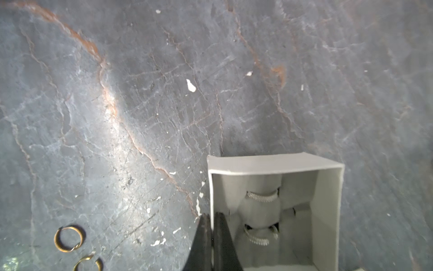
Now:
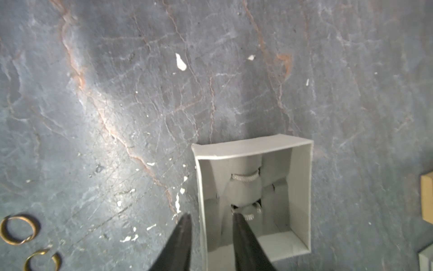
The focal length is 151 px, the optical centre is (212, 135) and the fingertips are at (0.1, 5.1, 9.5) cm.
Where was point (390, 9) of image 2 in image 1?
[368, 14]
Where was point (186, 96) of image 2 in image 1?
[198, 112]
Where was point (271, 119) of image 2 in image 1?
[274, 123]
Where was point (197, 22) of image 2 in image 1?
[201, 52]
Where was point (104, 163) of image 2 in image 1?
[134, 176]
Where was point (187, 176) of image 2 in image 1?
[205, 181]
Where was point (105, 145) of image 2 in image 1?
[135, 160]
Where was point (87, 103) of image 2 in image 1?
[119, 128]
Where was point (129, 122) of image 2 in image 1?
[152, 139]
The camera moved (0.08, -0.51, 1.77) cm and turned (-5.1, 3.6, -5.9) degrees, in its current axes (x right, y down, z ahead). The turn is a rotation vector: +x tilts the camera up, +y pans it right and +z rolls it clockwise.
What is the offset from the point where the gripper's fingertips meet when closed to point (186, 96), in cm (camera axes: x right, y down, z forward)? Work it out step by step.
Same point in image 1: (198, 112)
Lens distortion: small
With the camera's turn undone = (198, 112) rotated by (5.1, -3.6, 5.9) degrees = (191, 96)
Disparity in x = 191 - 186 = 5 px, too small to triangulate
Depth by eye ~ 11.1 cm
Right of the camera ~ -1.9 cm
Down from the camera ~ -2.6 cm
From the fingertips = (right, down, depth) - fingertips = (-1.9, -2.6, 11.1) - (0.1, 5.1, 9.5) = (-2.0, -7.7, 1.6) cm
If I closed now, would that point be between the fingertips? no
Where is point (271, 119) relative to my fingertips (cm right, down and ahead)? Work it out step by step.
Same point in image 1: (274, 123)
Lens distortion: small
With the camera's turn undone = (274, 123) rotated by (5.1, -3.6, 5.9) degrees = (265, 116)
Disparity in x = 265 - 271 = -6 px, too small to triangulate
Depth by eye ~ 12.5 cm
Right of the camera = (x - centre x) * depth / focal length = (271 - 212) * 12.5 / 151 = 4.9 cm
Down from the camera = (y - centre y) * depth / focal length = (119 - 135) * 12.5 / 151 = -1.3 cm
From the fingertips = (right, down, depth) - fingertips = (4.9, -1.3, 12.5) - (0.1, 5.1, 9.5) = (4.8, -6.4, 3.0) cm
If I closed now, would that point be between the fingertips? no
